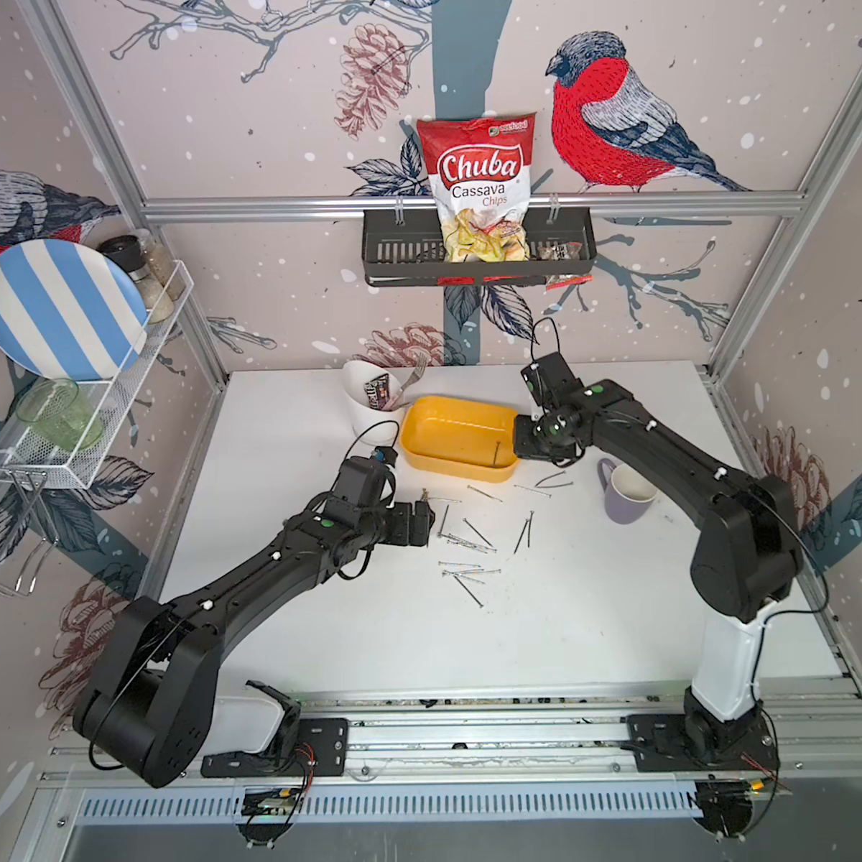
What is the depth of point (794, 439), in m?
1.022
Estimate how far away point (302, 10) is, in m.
0.761
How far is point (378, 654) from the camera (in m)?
0.842
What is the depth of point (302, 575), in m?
0.576
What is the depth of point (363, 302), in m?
1.150
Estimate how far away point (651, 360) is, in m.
1.258
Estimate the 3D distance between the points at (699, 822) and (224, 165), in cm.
124.5
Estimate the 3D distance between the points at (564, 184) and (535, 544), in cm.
66.6
